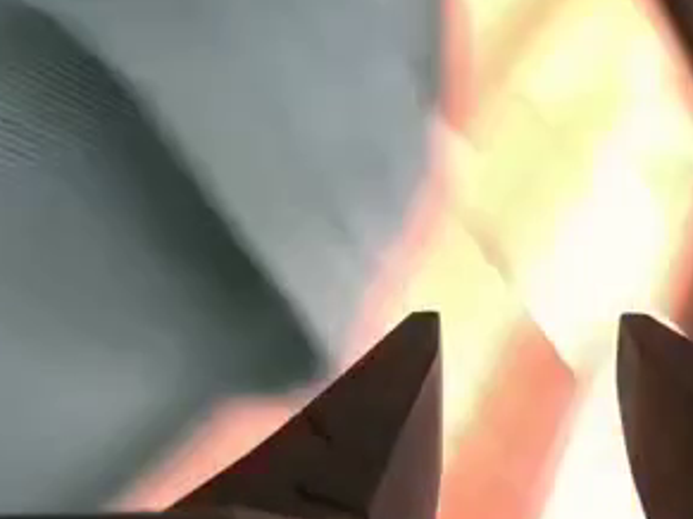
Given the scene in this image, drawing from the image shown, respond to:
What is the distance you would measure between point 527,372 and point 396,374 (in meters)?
0.207

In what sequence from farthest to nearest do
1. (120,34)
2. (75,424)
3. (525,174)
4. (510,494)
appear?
1. (525,174)
2. (510,494)
3. (75,424)
4. (120,34)

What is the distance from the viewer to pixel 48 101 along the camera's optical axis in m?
0.161

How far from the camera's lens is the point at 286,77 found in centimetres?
15.7

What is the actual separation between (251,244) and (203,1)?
4.6 cm

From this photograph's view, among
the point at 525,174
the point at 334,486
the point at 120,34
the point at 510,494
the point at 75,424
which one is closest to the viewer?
the point at 334,486

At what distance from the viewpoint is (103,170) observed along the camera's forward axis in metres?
0.169

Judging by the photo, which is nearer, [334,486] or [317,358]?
[334,486]

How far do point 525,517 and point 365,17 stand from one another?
185mm

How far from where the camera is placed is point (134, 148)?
0.173 m

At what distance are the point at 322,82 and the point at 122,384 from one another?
2.93 inches

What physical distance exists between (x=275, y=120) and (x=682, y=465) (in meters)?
0.100

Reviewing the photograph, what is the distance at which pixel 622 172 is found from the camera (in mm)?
402

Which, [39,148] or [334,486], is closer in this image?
[334,486]

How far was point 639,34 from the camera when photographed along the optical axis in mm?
422

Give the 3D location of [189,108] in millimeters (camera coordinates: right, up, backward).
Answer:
(-27, 26, -140)

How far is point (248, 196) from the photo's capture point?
0.147 meters

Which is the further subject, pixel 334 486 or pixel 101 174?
pixel 101 174

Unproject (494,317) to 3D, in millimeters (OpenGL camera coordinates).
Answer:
(53, -20, -271)

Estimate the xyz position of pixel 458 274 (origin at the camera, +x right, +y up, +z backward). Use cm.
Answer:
(3.9, -0.5, -26.3)

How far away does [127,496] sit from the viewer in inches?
6.65

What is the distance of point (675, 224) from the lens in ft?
1.411

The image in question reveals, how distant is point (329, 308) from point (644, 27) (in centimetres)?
35.0
